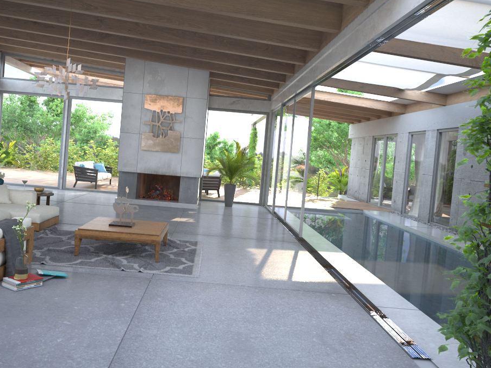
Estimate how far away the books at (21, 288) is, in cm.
456.3
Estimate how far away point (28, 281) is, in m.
4.565
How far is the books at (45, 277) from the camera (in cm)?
485.4
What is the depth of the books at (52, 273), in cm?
495.3
